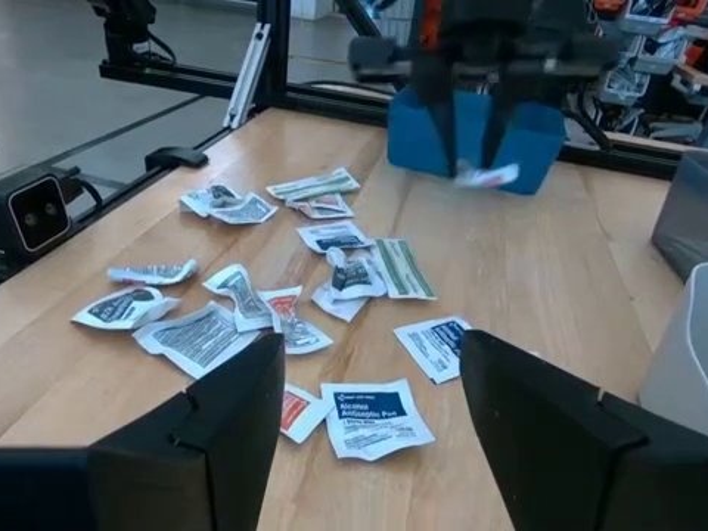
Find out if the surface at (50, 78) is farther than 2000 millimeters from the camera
yes

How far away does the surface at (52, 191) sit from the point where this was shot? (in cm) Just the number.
32.1

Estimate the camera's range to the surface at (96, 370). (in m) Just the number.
0.248

